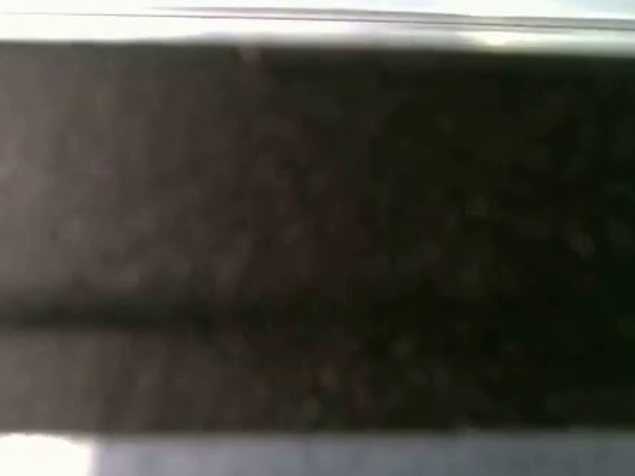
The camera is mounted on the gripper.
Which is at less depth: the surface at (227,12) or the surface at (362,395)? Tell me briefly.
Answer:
The surface at (362,395).
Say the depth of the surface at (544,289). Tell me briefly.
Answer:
Close to 14.1 centimeters.
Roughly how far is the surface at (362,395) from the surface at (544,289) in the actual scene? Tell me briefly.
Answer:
Looks like 5.4 centimeters.
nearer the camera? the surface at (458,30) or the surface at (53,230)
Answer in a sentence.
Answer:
The nearer one is the surface at (53,230).
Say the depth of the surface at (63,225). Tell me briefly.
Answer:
Somewhere near 14.3 centimeters.
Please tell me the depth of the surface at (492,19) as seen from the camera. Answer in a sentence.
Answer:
Its depth is about 19.0 centimeters.
